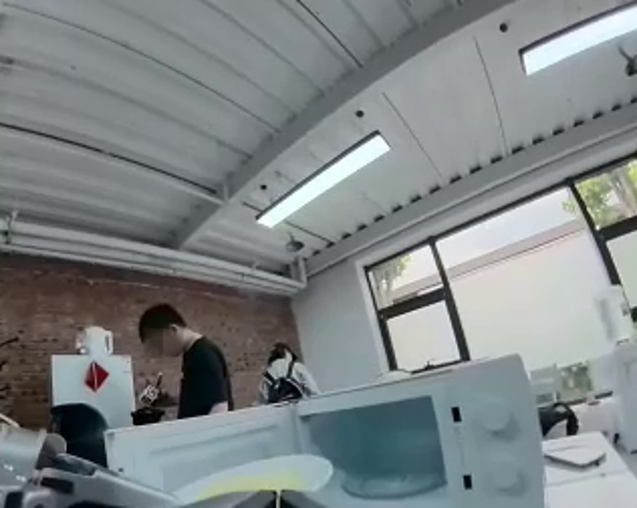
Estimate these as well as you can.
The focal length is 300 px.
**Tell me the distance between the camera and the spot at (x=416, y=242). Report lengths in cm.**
349

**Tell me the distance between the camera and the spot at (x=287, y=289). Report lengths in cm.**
389

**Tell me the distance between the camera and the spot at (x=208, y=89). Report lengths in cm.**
171

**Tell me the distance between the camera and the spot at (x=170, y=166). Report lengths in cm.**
211

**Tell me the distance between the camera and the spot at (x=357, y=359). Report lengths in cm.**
335

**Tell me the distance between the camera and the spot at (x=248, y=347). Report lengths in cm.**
320

